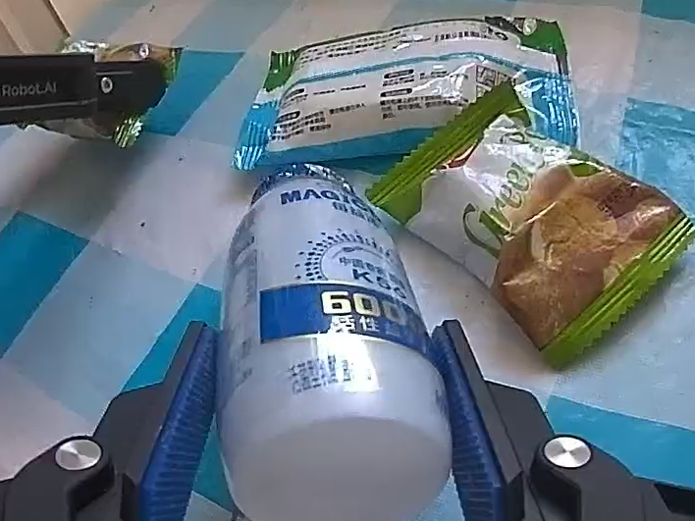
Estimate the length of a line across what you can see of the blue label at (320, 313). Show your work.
Physical size ≈ 3.0 cm
Edge pixels: (259, 309), (421, 321)
Size in the image = √((421 - 259)² + (321 - 309)²) = 162 px
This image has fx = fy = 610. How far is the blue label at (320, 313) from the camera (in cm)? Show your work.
Depth = focal length × physical size / size in the image = 610 × 3.0 / 162 = 11.3 cm
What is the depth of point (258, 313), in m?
0.11
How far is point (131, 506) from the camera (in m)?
0.07
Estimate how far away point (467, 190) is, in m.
0.16
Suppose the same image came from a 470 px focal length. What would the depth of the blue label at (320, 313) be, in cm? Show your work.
Depth = focal length × physical size / size in the image = 470 × 3.0 / 162 = 8.7 cm
